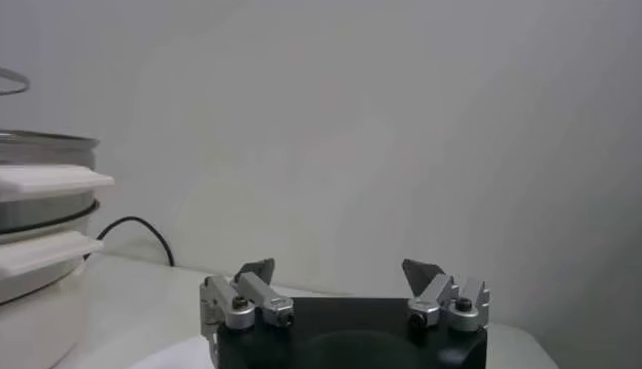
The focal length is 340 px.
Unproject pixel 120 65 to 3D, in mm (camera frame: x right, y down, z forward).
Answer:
(-362, -214, 607)

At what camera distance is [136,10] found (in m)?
0.591

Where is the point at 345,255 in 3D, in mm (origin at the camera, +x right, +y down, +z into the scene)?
(40, 115, 548)

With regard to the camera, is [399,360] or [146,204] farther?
[146,204]

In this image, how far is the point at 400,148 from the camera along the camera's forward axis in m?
0.513

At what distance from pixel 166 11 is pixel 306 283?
0.523 meters

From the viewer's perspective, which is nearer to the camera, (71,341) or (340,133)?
(71,341)

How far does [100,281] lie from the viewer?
1.702 feet

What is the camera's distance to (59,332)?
0.314 m

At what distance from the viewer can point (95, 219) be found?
645 mm

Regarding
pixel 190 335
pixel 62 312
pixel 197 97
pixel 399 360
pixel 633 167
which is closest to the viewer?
pixel 399 360

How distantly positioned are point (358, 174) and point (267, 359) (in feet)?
1.399

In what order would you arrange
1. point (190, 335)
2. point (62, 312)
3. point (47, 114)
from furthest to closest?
point (47, 114) → point (190, 335) → point (62, 312)

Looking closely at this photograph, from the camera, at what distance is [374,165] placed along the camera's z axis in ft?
1.719

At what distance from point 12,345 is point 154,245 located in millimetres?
352

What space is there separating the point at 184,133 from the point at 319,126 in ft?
0.794

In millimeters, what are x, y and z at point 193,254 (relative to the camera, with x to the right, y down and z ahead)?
(-229, 125, 604)

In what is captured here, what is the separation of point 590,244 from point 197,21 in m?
0.700

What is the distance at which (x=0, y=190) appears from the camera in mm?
223

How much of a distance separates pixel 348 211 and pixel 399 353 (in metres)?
0.417

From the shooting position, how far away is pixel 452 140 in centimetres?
49.5

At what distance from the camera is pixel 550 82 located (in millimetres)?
459

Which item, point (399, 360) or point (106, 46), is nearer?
point (399, 360)
